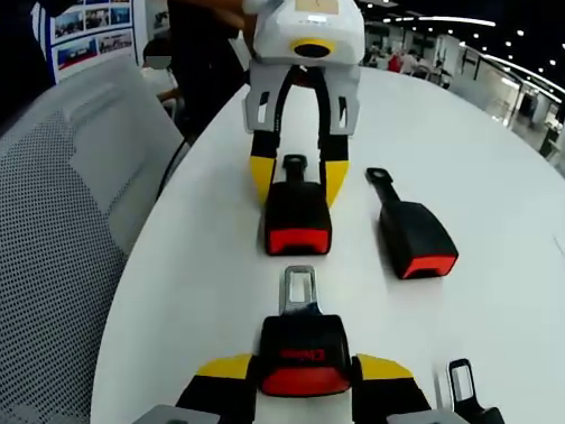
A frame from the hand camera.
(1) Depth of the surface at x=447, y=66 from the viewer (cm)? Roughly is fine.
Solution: It's about 352cm away.
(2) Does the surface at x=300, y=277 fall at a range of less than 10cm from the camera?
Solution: no
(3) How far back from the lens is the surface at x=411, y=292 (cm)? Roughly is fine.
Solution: Its depth is about 16cm.
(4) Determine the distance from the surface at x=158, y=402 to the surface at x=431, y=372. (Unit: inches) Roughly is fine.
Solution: Just about 7in.
